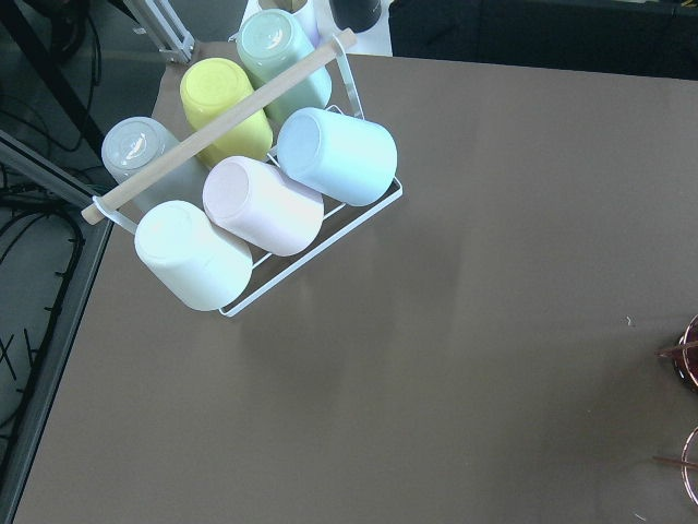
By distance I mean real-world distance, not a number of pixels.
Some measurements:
From pixel (460, 409) to pixel (87, 62) it is 184.1cm.
Measured from the camera, pixel (460, 409) is 46.4cm away.
Given pixel (557, 241) and pixel (61, 140), the farther one from the lens is pixel (61, 140).
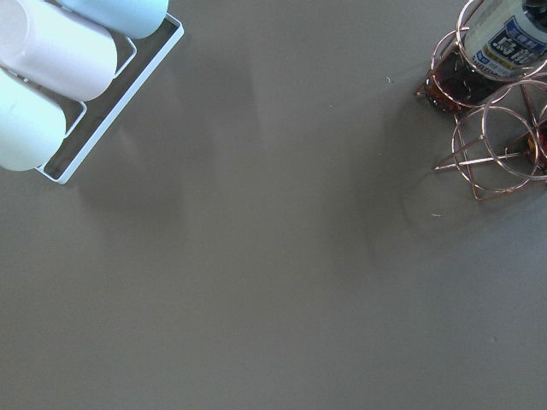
From pixel (52, 162) to pixel (305, 217) it is 28.7cm.
Measured from the camera, pixel (305, 217) is 43.4cm away.
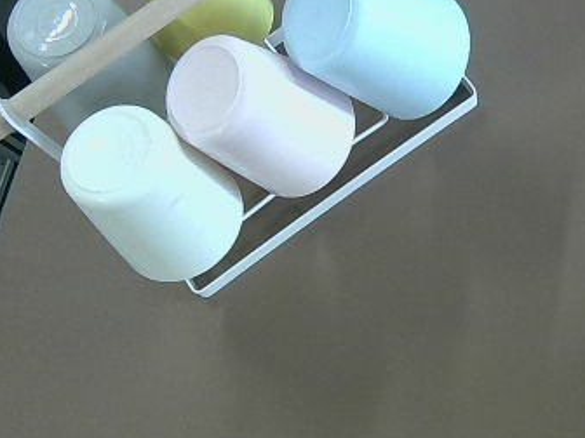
From pixel (199, 311) to pixel (552, 178) it is 24.5cm.
Measured from the camera, pixel (199, 240) is 43.6cm away.
